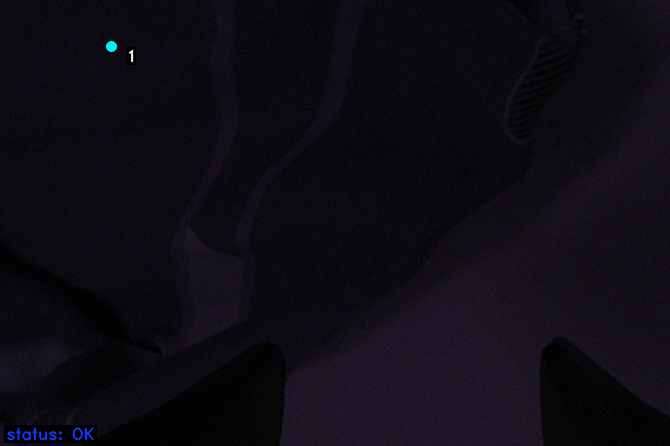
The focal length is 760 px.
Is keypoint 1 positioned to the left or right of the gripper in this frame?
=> left
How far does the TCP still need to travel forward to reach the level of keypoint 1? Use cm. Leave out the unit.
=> 12.9
